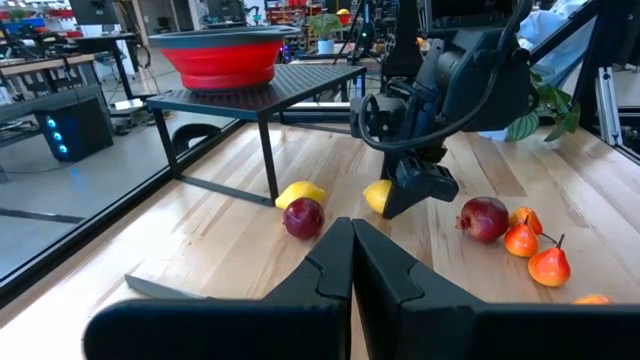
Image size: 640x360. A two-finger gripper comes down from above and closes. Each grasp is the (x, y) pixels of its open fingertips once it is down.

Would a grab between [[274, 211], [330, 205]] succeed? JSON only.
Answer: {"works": false, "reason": "misses"}

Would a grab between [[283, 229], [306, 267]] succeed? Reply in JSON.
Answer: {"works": false, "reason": "finger_hits_object"}

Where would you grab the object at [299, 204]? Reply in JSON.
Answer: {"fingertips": [[277, 230], [333, 224]]}

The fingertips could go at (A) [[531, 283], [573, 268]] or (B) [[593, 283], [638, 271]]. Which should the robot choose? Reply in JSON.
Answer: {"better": "A", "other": "misses"}

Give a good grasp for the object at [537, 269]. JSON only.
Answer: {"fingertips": [[524, 274], [572, 271]]}

